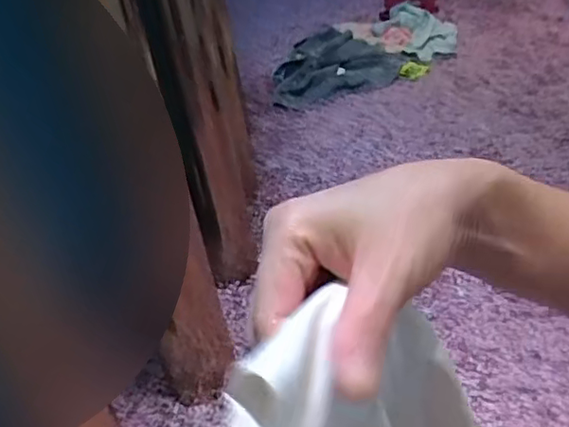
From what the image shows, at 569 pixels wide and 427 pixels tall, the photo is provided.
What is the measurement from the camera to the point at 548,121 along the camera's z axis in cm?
124.5

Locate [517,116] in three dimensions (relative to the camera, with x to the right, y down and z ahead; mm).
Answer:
(502, -208, 1289)

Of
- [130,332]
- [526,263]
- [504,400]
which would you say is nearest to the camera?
[526,263]

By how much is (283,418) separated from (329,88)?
134.5 centimetres

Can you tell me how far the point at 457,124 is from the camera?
1302 mm

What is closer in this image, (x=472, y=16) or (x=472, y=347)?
(x=472, y=347)

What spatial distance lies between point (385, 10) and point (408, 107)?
47.2 centimetres

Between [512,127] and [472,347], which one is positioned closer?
[472,347]

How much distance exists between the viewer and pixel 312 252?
0.239 metres

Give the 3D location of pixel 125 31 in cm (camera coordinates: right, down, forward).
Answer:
(-15.4, -17.6, 58.4)

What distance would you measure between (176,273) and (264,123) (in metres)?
0.820

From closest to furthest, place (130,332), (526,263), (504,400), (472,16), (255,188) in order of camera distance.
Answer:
(526,263) < (130,332) < (504,400) < (255,188) < (472,16)

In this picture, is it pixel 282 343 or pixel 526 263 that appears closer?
pixel 282 343

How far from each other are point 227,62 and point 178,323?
554 millimetres

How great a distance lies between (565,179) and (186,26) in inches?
29.17

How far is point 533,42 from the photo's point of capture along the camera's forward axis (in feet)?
4.918

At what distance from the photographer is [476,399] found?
0.771 m

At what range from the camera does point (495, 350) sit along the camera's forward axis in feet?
2.679

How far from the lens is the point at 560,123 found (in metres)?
1.235

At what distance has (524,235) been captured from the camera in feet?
0.955

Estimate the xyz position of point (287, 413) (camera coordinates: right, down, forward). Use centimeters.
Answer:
(0.1, 6.5, 19.5)

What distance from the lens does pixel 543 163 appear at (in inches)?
45.49

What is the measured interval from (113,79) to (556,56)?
121.6 centimetres
